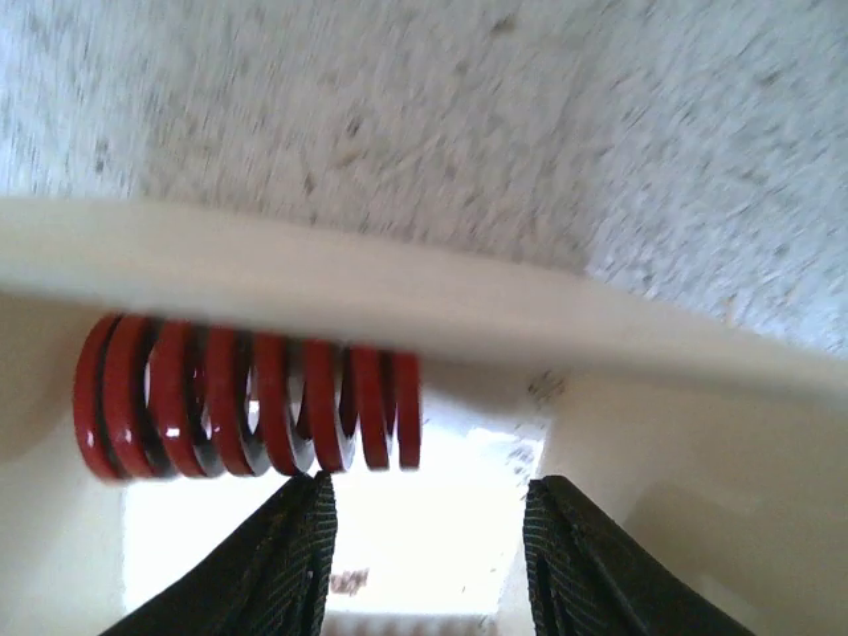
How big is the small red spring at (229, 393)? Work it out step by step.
Real size ≈ 6.1 cm
Opposite edges: (73, 399), (418, 387)
Apparent size = √((418 - 73)² + (399 - 387)²) = 345 px
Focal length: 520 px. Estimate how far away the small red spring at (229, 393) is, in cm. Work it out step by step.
Depth = focal length · real size / apparent size = 520 · 6.1 / 345 = 9.2 cm
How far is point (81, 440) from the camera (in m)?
0.09
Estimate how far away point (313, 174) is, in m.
0.10
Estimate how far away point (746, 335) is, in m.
0.12
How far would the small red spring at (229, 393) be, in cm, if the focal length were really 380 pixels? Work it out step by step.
Depth = focal length · real size / apparent size = 380 · 6.1 / 345 = 6.7 cm
